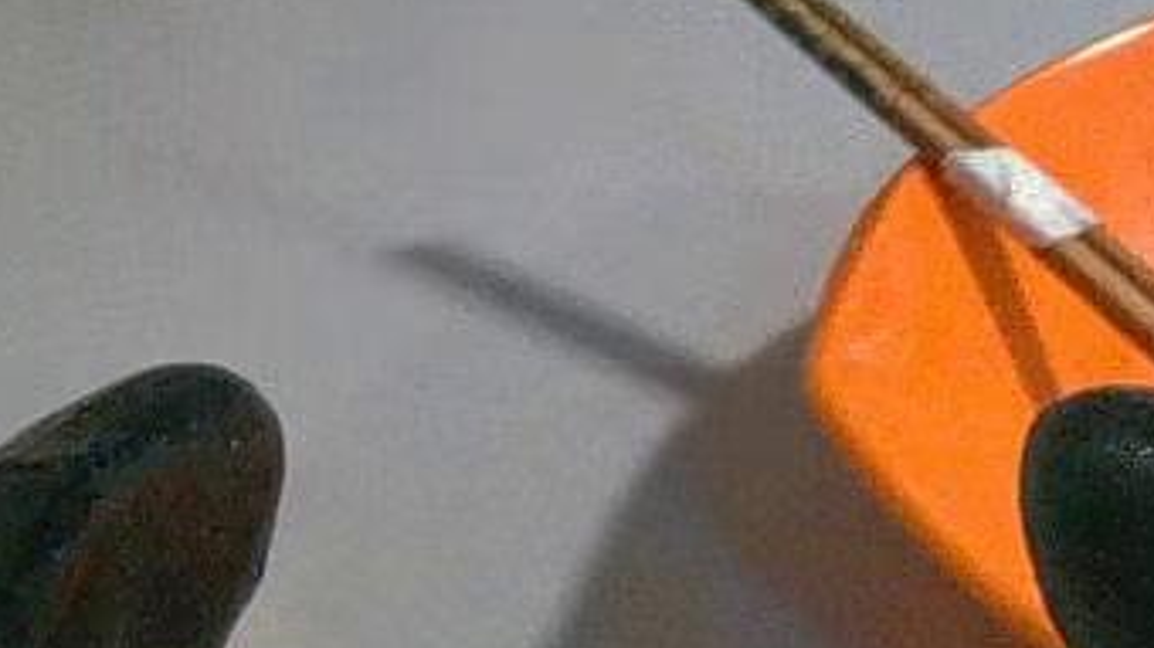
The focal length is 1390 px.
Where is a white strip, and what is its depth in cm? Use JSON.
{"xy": [992, 178], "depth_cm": 23.7}
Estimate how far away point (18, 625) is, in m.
0.066
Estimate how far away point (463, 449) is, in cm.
28.0
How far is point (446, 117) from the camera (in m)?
0.397
